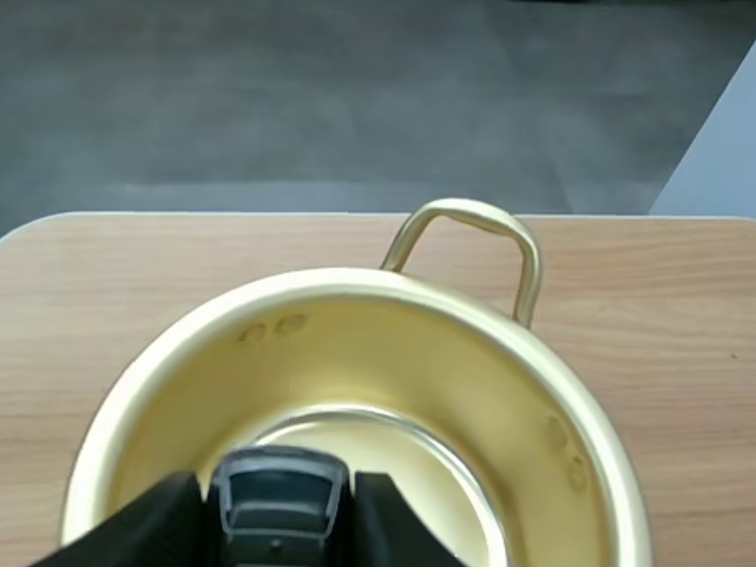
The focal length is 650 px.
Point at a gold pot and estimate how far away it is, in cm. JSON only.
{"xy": [383, 370], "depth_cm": 24.3}
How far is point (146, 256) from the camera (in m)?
0.305
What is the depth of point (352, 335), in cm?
23.4
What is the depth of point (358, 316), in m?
0.228
